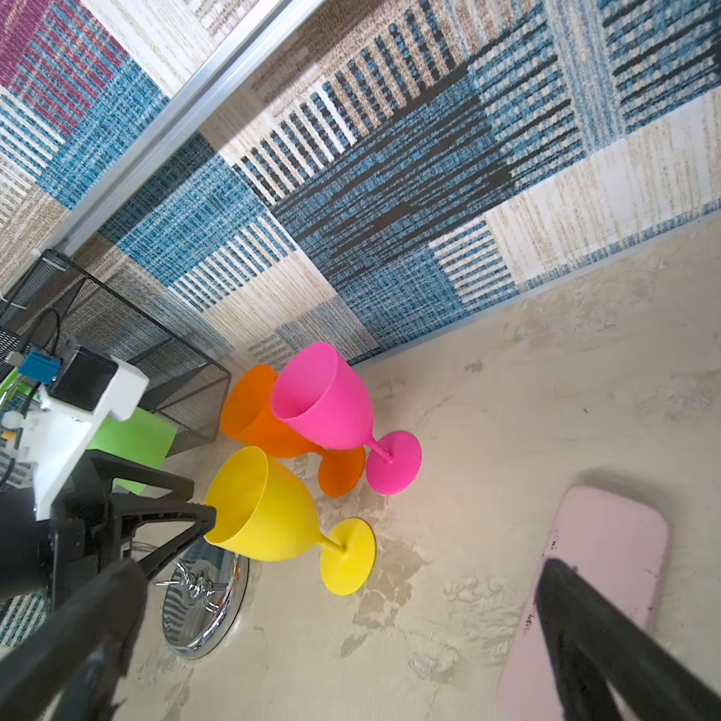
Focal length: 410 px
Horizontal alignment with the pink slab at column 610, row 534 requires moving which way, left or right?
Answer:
Right.
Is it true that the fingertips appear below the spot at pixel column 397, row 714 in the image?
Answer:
No.
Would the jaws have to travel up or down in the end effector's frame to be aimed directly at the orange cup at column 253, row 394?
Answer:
Down.
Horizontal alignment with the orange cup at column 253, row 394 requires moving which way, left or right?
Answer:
Left.
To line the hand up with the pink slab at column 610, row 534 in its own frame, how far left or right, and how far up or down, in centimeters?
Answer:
19.5 cm to the right / 15.0 cm down.
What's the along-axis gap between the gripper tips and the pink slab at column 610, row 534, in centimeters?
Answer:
14.8 cm.
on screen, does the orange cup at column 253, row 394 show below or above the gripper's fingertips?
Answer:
Above.
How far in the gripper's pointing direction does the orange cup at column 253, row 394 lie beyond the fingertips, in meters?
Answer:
0.346 m.
